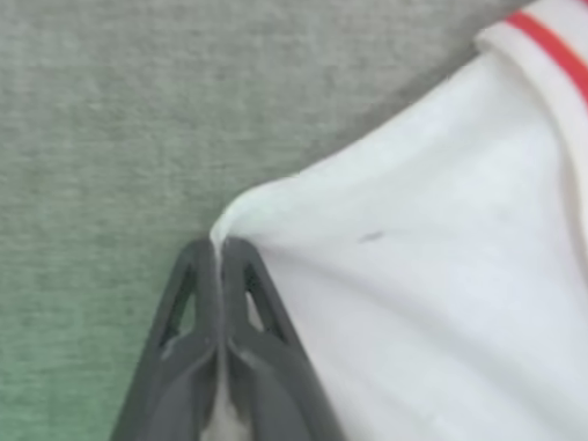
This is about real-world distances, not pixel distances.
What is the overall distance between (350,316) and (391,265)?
0.01 metres

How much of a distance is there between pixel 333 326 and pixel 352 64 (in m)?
0.05

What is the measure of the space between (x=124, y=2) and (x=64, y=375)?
7.0 cm

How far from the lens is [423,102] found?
0.331 feet

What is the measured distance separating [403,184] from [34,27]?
0.236 feet

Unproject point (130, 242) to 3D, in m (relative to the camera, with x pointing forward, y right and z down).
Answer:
(0.102, -0.030, 0.004)

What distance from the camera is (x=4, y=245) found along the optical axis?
3.89 inches

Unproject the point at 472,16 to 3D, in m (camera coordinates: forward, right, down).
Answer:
(0.106, 0.033, -0.038)

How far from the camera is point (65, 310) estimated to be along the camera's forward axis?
0.10m

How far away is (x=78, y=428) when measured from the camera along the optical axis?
0.10 meters

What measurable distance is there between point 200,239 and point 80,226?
0.02 m

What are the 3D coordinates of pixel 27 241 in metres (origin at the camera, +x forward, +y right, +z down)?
(0.100, -0.049, 0.004)

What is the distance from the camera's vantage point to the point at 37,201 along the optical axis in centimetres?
9.9

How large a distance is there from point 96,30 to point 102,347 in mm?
58

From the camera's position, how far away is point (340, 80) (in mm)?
104

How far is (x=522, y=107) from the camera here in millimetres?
103

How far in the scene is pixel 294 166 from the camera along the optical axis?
10.4 cm

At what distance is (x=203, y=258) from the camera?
0.09 m
